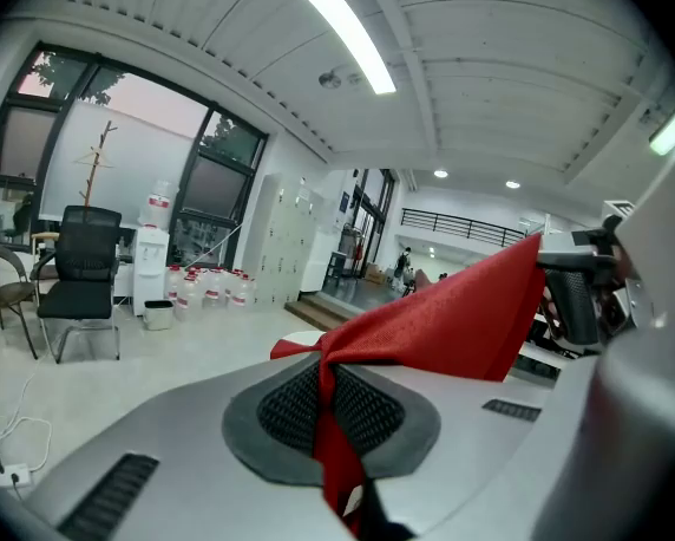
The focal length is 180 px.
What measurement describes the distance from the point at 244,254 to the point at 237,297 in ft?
2.011

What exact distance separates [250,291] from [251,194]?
1.382m

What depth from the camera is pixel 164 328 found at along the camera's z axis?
1128mm

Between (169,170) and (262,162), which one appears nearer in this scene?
(169,170)

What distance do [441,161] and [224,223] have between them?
10.356 feet

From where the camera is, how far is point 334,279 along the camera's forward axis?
14.060 feet

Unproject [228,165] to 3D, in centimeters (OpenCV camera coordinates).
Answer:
(-143.7, -140.6, 192.5)

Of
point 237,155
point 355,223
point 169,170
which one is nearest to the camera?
point 169,170

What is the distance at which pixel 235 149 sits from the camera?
1.967 metres

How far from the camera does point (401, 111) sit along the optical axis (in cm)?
164.2

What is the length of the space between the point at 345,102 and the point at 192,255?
276.9 cm

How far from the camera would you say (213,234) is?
6.877ft

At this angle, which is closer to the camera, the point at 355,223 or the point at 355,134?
the point at 355,134

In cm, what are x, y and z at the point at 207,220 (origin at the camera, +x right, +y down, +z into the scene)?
(-168.5, -65.5, 193.3)

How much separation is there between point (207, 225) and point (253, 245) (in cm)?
72.2

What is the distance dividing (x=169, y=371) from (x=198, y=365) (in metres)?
0.220

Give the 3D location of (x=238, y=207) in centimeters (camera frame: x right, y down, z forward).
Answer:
(-141.8, -92.1, 228.2)

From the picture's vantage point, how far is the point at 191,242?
6.143 ft

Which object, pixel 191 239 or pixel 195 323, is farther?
pixel 191 239

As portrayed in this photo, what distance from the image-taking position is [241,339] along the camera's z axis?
1.503 meters

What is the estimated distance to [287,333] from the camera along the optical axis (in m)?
1.926

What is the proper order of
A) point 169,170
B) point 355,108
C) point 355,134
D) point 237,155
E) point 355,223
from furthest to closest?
point 355,223 > point 355,134 > point 237,155 > point 355,108 > point 169,170

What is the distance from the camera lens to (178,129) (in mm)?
1265
